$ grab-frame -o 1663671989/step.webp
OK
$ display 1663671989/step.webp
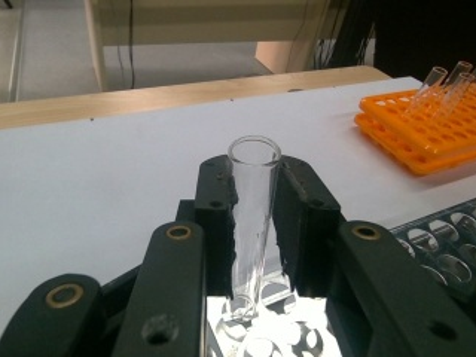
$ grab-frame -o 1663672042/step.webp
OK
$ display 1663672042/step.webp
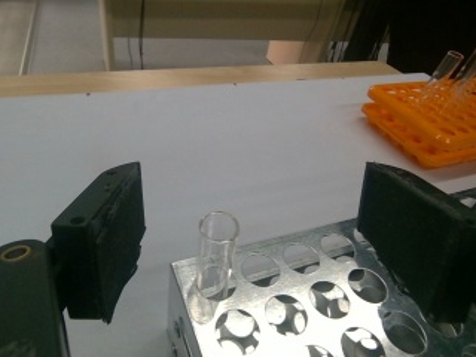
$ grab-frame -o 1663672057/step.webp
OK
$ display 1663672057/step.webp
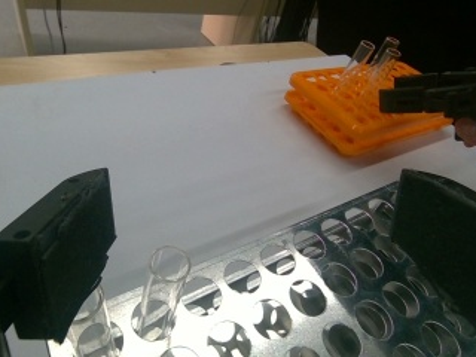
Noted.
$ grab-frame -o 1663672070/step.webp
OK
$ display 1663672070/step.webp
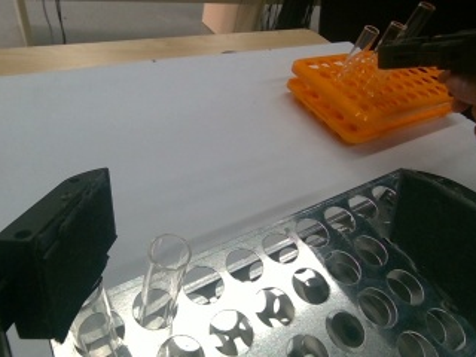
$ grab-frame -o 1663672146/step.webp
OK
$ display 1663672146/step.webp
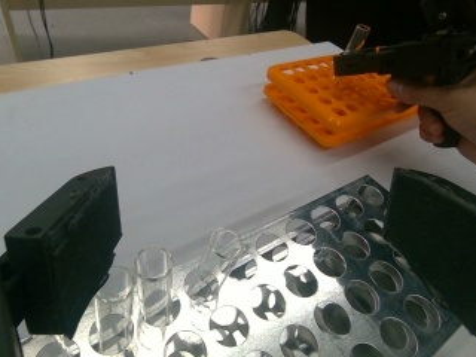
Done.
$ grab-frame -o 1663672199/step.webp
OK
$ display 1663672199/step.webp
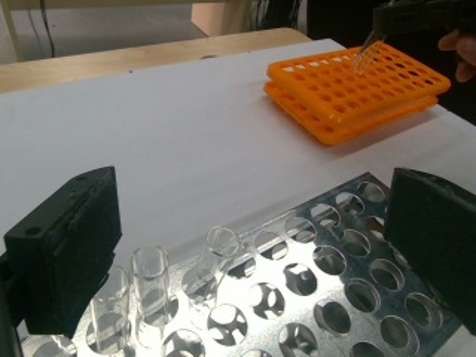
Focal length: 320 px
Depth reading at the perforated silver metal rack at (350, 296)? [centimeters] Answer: 16.9 cm
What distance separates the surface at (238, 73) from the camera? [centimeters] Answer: 46.5 cm
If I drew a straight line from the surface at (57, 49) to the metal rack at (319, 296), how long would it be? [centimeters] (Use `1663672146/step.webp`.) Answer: 198.5 cm
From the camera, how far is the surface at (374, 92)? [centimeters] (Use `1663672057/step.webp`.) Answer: 41.6 cm
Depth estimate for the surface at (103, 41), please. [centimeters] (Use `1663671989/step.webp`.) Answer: 140.1 cm
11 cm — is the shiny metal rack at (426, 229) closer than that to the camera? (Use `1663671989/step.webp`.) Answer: No
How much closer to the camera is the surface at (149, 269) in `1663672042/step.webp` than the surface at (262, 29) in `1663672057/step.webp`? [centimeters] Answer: 157.1 cm
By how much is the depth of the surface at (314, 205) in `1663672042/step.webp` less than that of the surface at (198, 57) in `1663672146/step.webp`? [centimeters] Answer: 22.0 cm
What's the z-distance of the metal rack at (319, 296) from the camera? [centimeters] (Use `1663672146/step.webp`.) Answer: 16.8 cm
